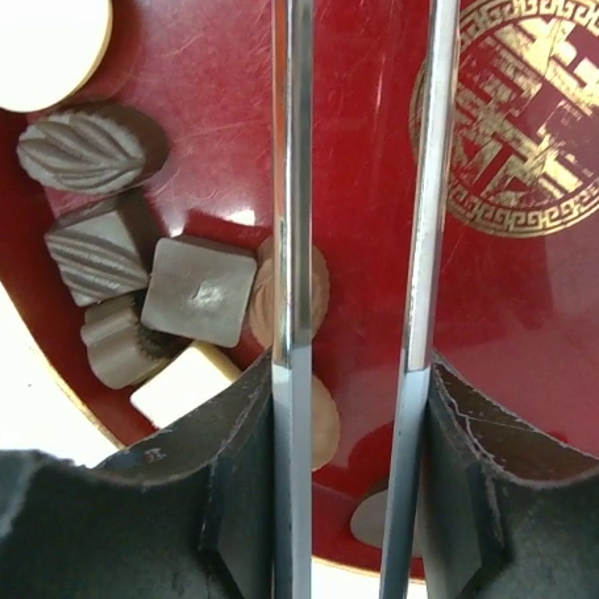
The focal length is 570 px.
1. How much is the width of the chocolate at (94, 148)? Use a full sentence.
The width of the chocolate at (94, 148) is 0.9 in.
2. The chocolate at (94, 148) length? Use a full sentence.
End to end, the chocolate at (94, 148) spans about 1.4 in.
